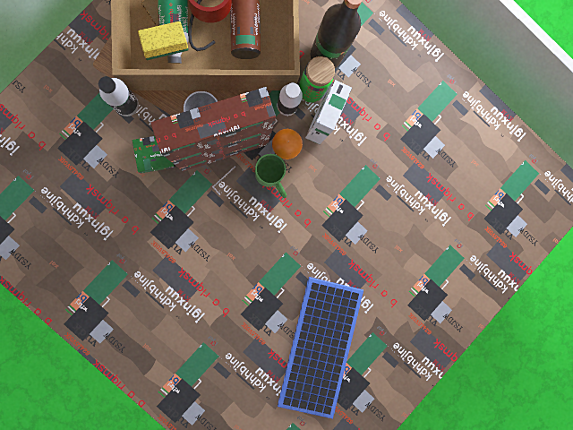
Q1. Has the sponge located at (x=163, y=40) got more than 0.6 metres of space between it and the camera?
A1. Yes.

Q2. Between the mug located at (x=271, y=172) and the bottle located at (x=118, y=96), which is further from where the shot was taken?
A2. mug

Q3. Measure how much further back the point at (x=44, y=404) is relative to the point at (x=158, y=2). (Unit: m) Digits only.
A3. 0.762

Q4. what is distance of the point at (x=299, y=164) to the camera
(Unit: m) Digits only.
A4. 1.148

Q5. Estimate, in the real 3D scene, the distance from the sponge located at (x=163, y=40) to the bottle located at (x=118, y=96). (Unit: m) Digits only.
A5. 0.148

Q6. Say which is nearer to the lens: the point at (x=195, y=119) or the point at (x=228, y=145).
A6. point at (x=195, y=119)

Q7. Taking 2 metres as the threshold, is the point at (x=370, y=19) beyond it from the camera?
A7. No.

